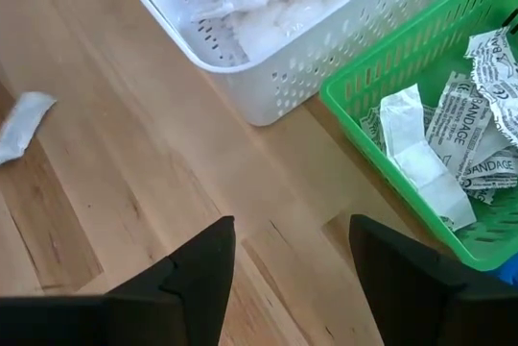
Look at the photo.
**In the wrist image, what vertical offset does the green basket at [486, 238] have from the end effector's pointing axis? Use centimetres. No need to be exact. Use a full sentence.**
The up/down offset of the green basket at [486, 238] from the tool axis, in the tool frame, is 2cm down.

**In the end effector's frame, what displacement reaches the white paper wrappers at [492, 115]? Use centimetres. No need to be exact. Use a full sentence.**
In gripper coordinates, the offset from the fingertips to the white paper wrappers at [492, 115] is 11cm right, 3cm up and 7cm forward.

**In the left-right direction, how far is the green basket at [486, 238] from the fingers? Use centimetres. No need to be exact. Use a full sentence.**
The side-to-side move that centers the gripper on the green basket at [486, 238] is 9cm right.

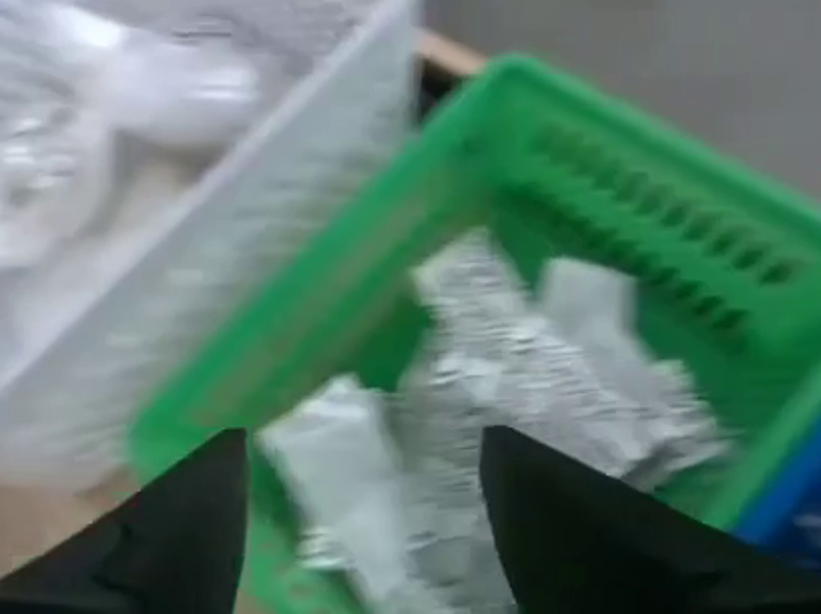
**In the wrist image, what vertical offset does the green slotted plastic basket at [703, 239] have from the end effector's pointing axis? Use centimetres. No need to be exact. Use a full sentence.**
The up/down offset of the green slotted plastic basket at [703, 239] from the tool axis, in the tool frame, is 2cm up.

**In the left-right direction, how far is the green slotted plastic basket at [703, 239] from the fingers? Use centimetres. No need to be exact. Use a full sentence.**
The side-to-side move that centers the gripper on the green slotted plastic basket at [703, 239] is 9cm right.

